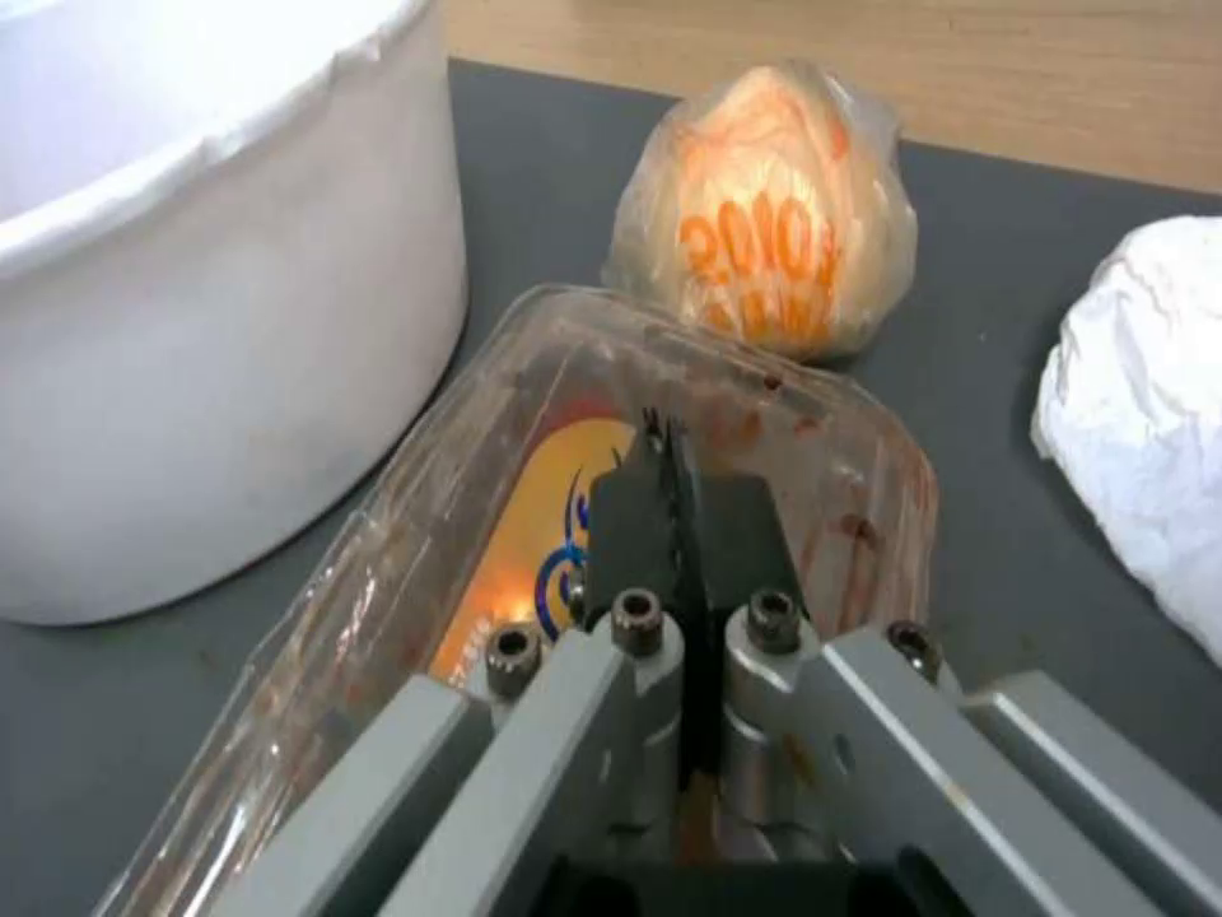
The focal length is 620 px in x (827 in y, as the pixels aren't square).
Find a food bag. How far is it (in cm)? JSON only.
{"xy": [765, 220], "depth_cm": 16.3}
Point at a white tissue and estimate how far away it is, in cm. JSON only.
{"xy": [1127, 418], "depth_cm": 15.5}
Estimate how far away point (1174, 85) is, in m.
0.27
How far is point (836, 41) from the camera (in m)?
0.35
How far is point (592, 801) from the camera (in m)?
0.08
